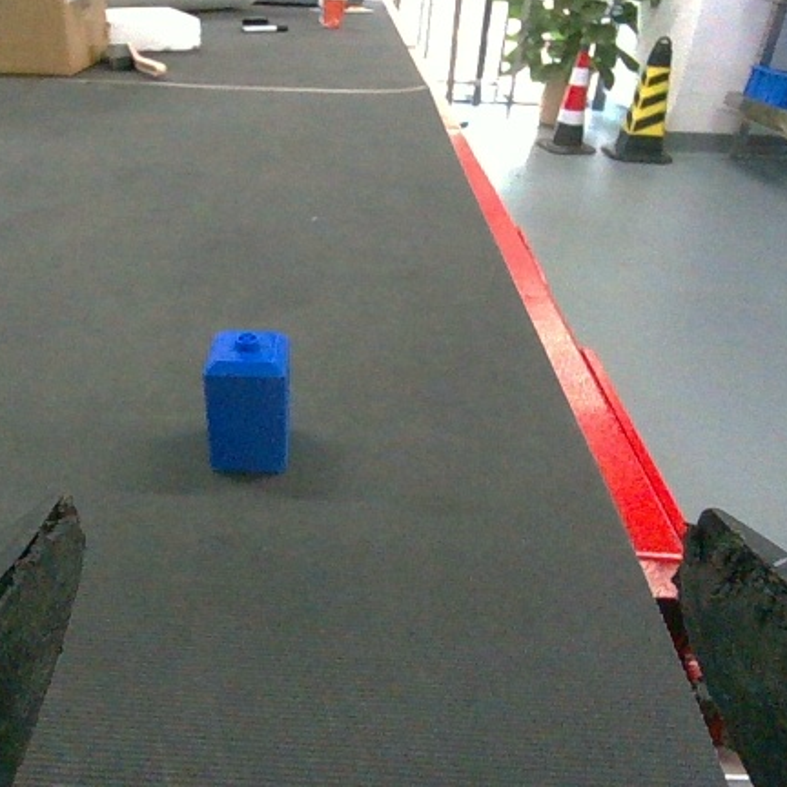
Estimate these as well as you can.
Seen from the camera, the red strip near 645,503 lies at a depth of 16.9 in.
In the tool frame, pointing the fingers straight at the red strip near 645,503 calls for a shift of 7.3 in right and 8.5 in down.
